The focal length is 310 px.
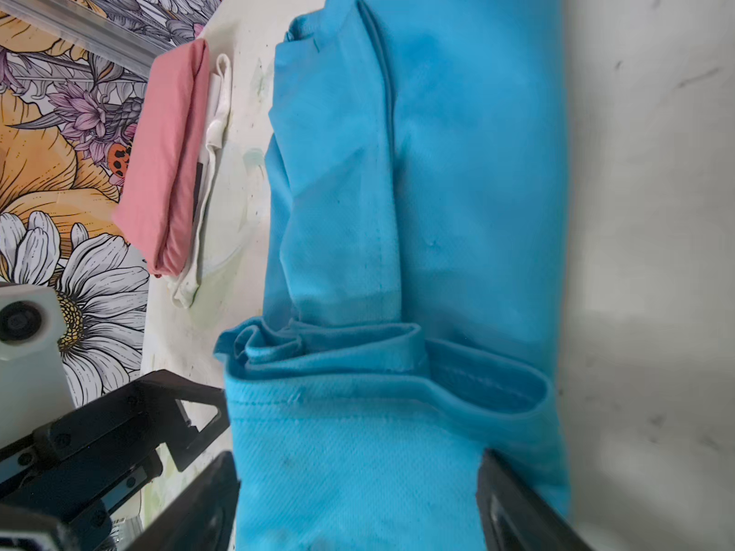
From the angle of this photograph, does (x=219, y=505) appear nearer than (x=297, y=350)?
Yes

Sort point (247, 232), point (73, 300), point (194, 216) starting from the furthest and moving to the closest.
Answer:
point (73, 300) > point (194, 216) > point (247, 232)

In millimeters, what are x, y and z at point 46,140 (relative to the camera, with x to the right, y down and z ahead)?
(-518, -203, 487)

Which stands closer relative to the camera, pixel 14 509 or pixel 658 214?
pixel 658 214

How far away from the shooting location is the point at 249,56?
295 millimetres

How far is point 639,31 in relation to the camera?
92 mm

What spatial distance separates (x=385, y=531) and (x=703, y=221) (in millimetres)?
126

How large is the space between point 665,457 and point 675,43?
0.331 feet

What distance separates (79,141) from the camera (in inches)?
20.24

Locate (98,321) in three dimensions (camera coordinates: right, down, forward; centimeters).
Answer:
(-49.5, 7.9, 54.7)

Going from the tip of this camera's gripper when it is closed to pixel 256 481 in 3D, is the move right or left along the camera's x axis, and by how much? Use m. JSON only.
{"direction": "left", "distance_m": 0.039}

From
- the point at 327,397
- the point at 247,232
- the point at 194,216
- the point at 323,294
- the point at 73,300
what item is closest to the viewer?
the point at 327,397

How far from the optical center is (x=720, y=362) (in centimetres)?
7.5

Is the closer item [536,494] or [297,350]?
[536,494]

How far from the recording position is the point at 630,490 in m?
0.084

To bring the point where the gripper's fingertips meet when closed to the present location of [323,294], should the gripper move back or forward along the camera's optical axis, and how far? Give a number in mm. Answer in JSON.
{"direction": "forward", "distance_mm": 40}

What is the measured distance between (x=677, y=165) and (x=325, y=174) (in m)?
0.124

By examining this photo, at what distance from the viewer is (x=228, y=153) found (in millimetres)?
315

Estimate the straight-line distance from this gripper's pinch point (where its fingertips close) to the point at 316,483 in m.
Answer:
0.027

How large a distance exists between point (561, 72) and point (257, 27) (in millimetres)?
290

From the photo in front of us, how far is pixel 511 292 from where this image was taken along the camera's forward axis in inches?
3.99

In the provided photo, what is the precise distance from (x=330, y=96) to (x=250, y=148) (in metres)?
0.153

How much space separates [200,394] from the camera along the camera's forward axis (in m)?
0.195

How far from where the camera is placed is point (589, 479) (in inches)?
3.54

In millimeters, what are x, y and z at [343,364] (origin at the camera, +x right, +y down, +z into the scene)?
(-9, 30, 108)

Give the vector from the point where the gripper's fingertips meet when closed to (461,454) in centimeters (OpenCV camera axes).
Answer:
(3.1, -0.3, 0.0)

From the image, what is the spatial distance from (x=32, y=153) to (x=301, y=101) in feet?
1.934
